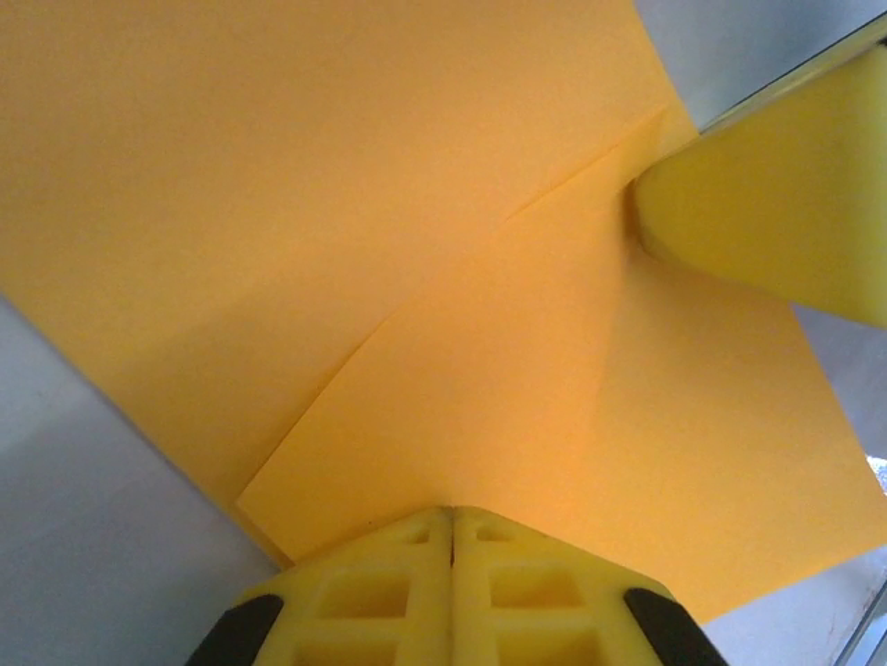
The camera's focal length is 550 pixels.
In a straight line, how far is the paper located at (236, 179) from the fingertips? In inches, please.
around 2.6 in
